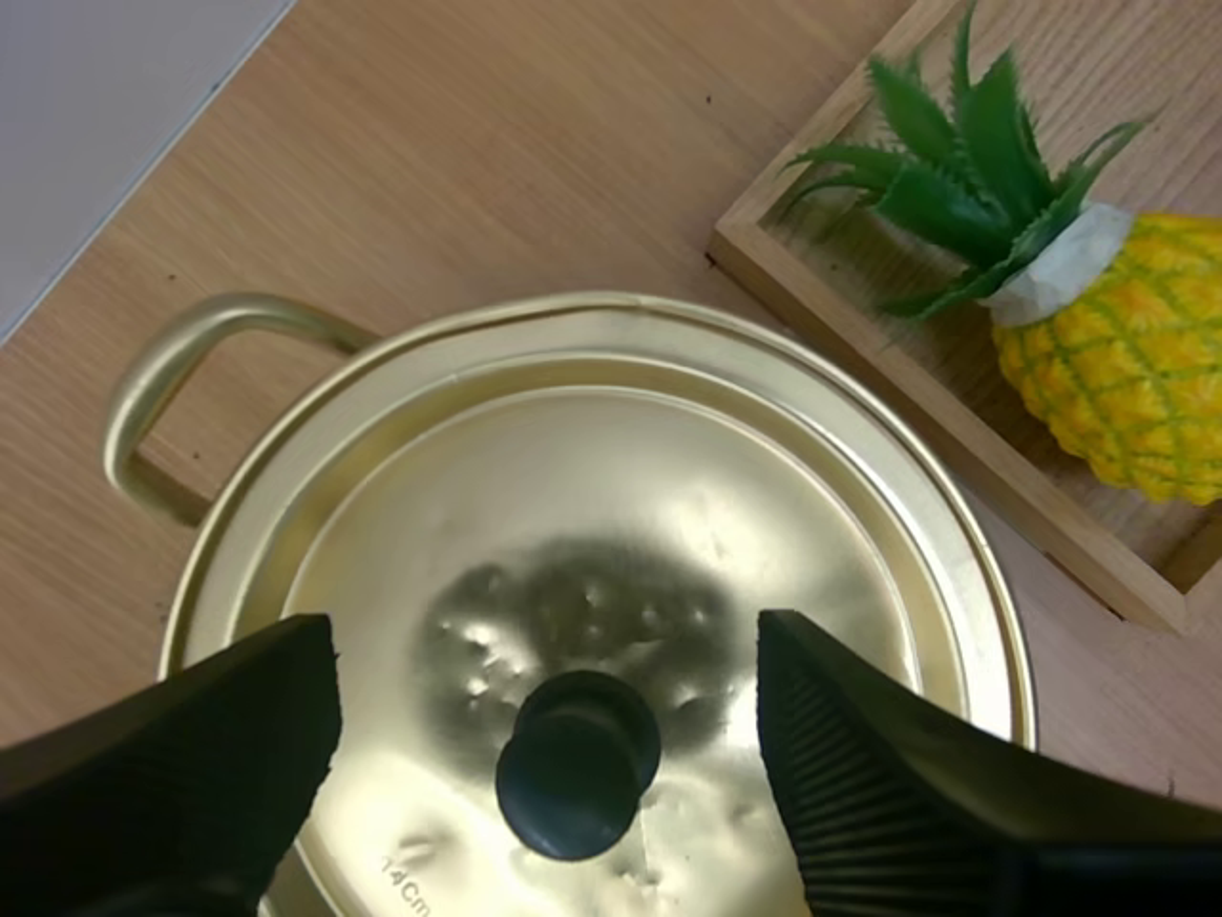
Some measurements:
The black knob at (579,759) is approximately 2.2 cm in width.
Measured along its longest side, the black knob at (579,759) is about 3.2 cm.
